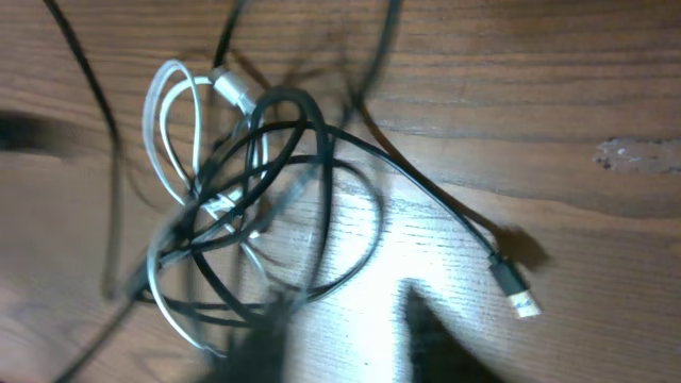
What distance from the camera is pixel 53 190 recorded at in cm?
31.9

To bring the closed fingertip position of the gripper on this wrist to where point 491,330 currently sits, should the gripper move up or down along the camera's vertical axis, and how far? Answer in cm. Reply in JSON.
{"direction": "down", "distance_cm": 5.2}

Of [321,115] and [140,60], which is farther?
[140,60]

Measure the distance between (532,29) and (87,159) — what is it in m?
0.329

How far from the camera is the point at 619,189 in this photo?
0.163 m

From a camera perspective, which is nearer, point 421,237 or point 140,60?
point 421,237

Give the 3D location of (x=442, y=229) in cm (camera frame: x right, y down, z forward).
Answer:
(6.1, 2.3, 20.1)

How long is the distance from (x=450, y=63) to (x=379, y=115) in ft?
0.146

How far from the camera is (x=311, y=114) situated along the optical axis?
20.0 cm

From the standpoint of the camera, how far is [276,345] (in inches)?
2.54

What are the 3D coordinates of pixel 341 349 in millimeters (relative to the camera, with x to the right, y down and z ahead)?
(3, 121, 262)

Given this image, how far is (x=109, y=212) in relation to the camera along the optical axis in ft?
0.992

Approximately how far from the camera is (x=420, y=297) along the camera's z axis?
0.222m

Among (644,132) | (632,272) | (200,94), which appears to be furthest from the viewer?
(200,94)

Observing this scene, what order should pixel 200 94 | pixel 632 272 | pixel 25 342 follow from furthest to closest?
1. pixel 25 342
2. pixel 200 94
3. pixel 632 272

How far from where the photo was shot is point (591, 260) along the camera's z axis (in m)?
0.178

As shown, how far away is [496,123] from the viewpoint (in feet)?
0.565

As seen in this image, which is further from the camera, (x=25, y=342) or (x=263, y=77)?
(x=25, y=342)

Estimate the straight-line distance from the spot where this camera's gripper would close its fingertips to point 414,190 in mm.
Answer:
118

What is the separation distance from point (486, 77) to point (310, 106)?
0.094 meters

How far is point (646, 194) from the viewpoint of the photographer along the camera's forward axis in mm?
160

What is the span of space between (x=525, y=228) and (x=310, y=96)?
0.140 m

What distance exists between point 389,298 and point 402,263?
0.029 m

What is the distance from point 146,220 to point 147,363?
0.184 metres

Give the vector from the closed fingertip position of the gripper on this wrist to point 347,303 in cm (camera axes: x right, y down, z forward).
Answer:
(0.7, 4.6, 14.9)

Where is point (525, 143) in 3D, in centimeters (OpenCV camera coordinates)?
(9.3, -2.3, 17.1)

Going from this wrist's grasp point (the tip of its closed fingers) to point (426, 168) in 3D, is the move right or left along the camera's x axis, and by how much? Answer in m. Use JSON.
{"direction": "right", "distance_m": 0.050}
